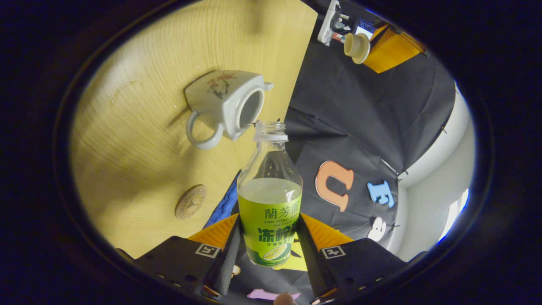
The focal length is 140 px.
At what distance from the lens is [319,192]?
73.0 centimetres

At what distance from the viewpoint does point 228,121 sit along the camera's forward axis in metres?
0.120

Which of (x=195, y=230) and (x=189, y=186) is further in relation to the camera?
(x=195, y=230)

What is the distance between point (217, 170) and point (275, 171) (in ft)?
0.855

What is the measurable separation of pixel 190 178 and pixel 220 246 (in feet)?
0.643

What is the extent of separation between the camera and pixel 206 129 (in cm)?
20.5

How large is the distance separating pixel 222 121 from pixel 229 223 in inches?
4.31

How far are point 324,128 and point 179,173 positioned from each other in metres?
1.097

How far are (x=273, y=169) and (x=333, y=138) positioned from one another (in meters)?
1.026

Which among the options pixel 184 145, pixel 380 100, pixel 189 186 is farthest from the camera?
pixel 380 100

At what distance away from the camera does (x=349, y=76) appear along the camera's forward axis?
71.7 centimetres

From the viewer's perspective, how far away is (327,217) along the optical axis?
66.3 cm

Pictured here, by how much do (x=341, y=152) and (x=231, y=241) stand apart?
3.407 ft

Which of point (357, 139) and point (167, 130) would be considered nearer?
point (167, 130)

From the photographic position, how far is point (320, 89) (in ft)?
2.814

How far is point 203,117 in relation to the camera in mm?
133

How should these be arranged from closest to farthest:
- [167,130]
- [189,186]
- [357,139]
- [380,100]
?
[167,130]
[189,186]
[380,100]
[357,139]

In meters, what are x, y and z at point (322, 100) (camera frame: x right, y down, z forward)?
(0.386, -0.494, 0.925)

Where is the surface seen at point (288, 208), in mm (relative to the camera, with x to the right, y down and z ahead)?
(13, 47, 101)

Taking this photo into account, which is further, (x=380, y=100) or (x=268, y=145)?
(x=380, y=100)

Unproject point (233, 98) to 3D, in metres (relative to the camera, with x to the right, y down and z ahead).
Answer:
(-0.035, -0.059, 0.108)

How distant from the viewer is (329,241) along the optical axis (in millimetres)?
75

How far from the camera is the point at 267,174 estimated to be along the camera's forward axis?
10.7cm
